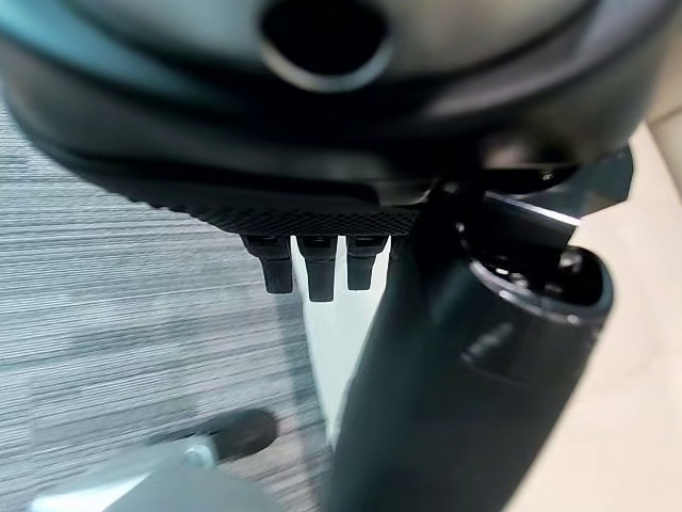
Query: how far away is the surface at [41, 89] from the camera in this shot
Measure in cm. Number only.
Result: 4.4
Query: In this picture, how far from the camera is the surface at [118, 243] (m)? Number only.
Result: 0.543
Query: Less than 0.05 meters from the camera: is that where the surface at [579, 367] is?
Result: no
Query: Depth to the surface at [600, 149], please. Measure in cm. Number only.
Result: 5.9
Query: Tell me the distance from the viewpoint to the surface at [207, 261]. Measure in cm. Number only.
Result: 57.9
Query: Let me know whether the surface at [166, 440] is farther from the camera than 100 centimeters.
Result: no
